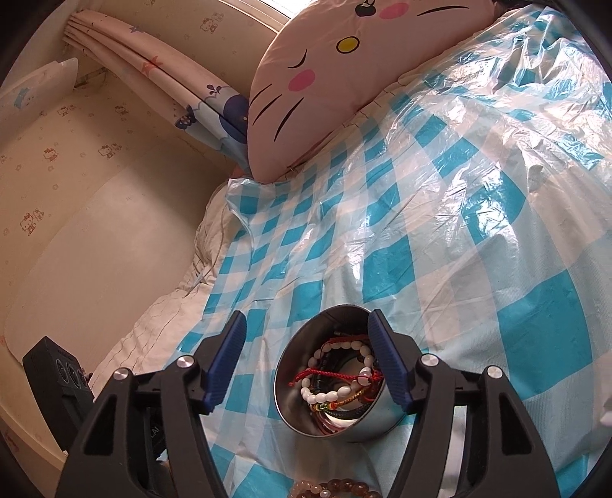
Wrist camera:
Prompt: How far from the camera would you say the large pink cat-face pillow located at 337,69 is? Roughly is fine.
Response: 53cm.

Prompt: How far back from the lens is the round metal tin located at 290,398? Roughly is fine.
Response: 16cm.

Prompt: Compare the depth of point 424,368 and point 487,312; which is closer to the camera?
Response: Point 424,368.

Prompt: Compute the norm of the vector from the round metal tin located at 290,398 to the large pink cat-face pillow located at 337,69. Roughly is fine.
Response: 77cm.

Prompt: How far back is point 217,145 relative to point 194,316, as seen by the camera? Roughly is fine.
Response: 35cm.

